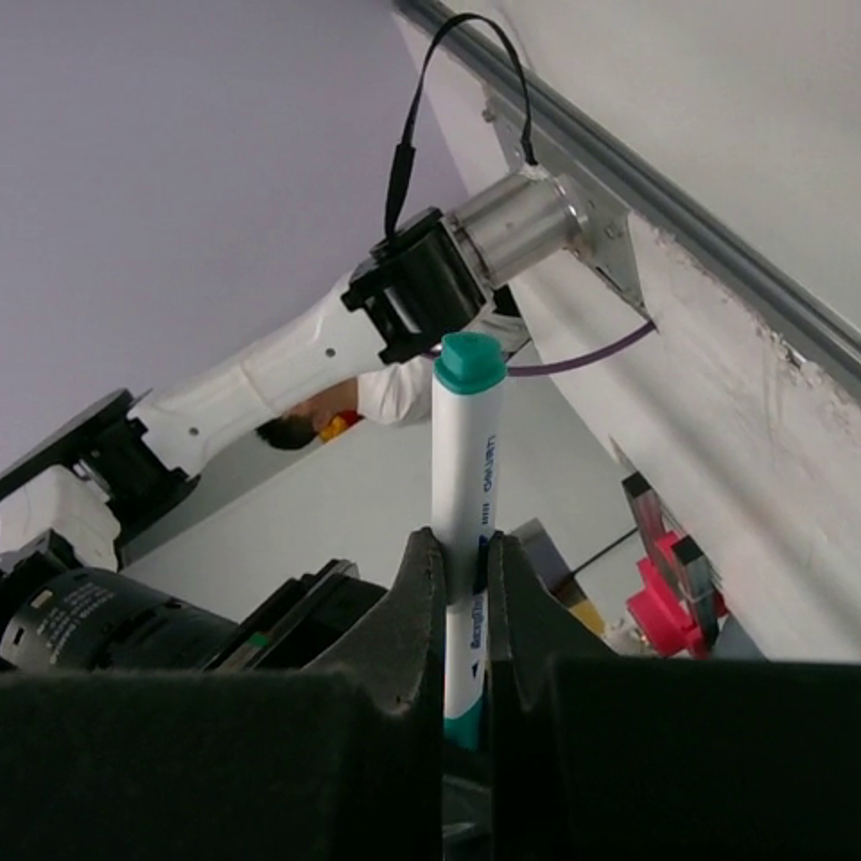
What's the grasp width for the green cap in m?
0.011 metres

